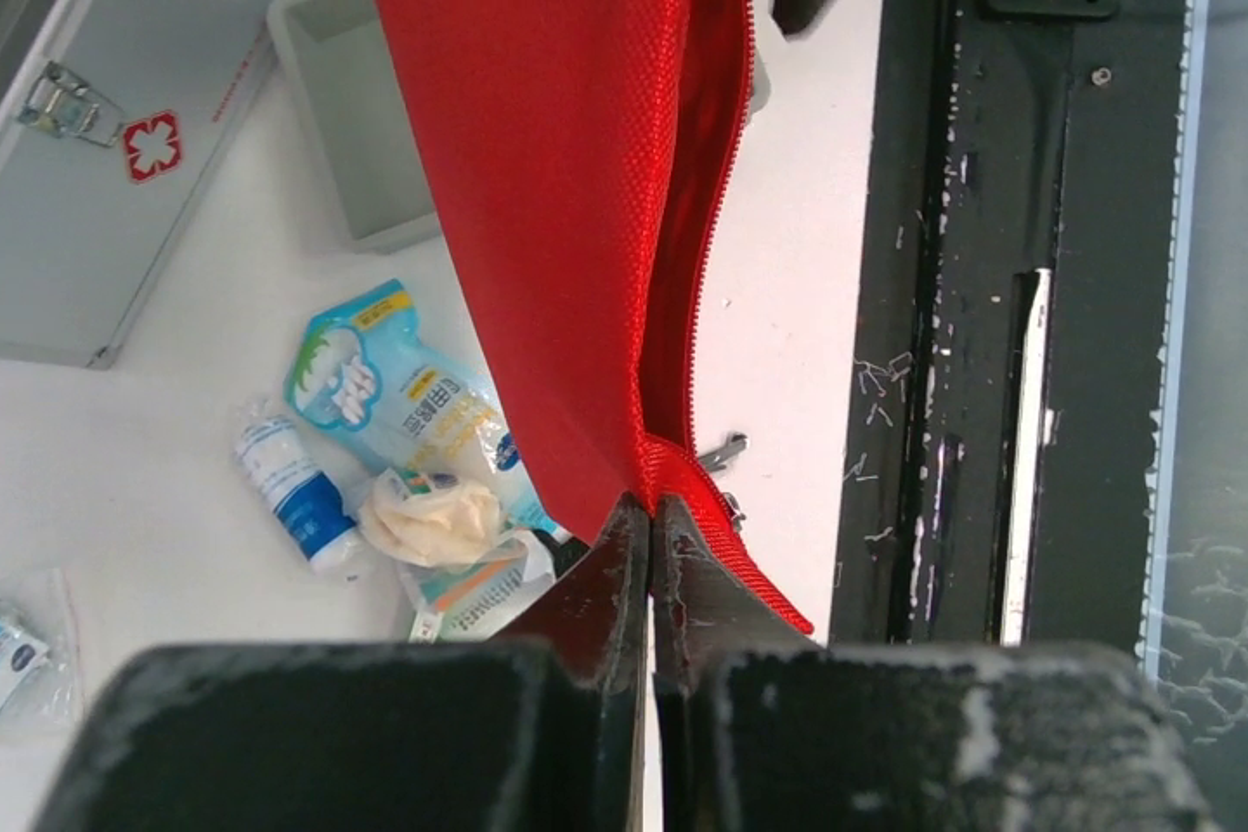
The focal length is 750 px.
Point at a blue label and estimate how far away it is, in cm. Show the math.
Location: (312, 515)
Edge pixels: (296, 491), (331, 538)
Size in pixels = √((331 − 296)² + (538 − 491)²) = 59 px
True size ≈ 3.1 cm
Distance from the camera = focal length × true size / size in pixels = 750 × 3.1 / 59 = 39.4 cm
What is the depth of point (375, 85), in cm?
41.6
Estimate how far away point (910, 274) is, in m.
0.41
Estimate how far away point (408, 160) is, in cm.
41.4
